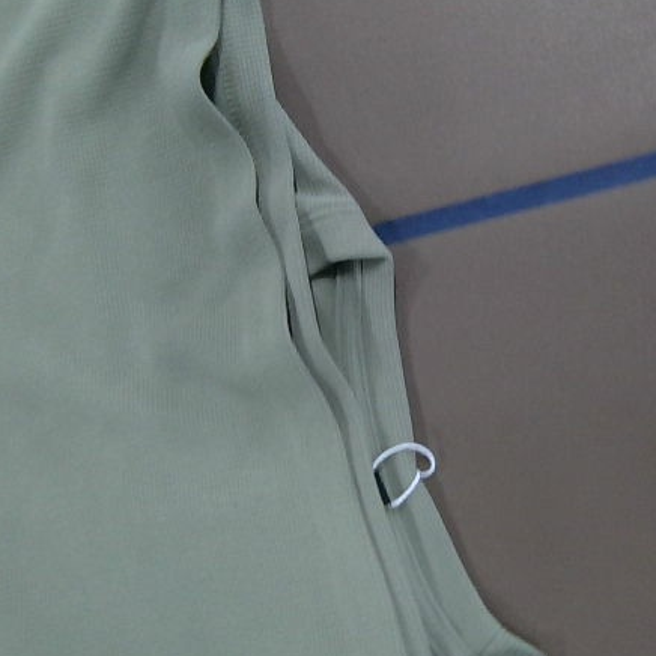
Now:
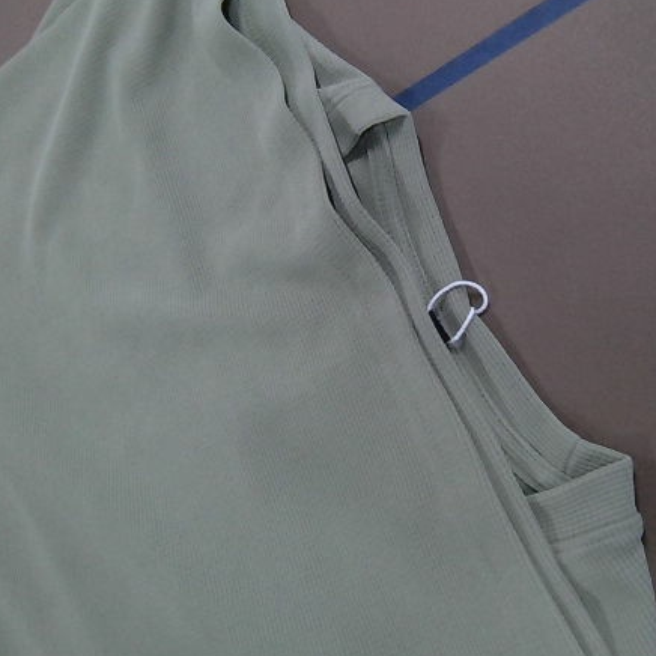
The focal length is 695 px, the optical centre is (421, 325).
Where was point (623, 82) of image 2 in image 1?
[611, 289]
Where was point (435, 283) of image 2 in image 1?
[384, 437]
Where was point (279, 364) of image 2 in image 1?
[198, 477]
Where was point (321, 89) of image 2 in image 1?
[298, 196]
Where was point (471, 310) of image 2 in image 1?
[417, 475]
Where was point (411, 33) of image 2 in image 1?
[406, 164]
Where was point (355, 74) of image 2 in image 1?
[339, 191]
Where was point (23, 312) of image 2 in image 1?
out of view
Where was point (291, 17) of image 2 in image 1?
[277, 100]
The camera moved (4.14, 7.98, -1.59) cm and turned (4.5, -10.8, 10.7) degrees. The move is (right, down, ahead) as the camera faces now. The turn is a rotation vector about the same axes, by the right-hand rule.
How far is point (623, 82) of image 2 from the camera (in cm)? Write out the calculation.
In image 1: (611, 289)
Lens distortion: small
With the camera's turn undone = (611, 289) rotated by (-4.5, 10.8, -10.7) degrees = (754, 293)
Parallax in y = 293 - 82 = 211 px
Pixels from centre = 293 - 325 = -32 px
Depth = (focal length · move down - pixels from centre · move ahead) / parallax = (695 · 7.98 - (-32) · (-1.59)) / 211 = (5546.1 - 50.88) / 211 = 5495.22 / 211 = 26.0 cm
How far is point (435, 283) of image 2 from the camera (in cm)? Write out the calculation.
In image 1: (384, 437)
Lens distortion: small
With the camera's turn undone = (384, 437) rotated by (-4.5, 10.8, -10.7) degrees = (543, 488)
Parallax in y = 488 - 283 = 205 px
Pixels from centre = 488 - 325 = 163 px
Depth = (focal length · move down - pixels from centre · move ahead) / parallax = (695 · 7.98 - 163 · (-1.59)) / 205 = (5546.1 - (-259.17)) / 205 = 5805.27 / 205 = 28.3 cm
